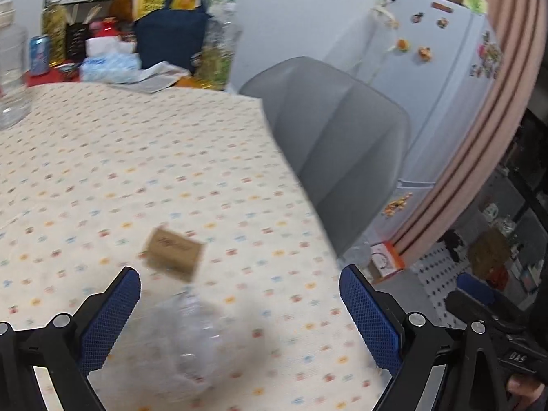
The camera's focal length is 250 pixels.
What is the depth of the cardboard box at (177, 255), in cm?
20.5
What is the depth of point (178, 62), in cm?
57.8
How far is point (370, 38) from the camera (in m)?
0.912
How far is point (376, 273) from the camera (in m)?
1.175
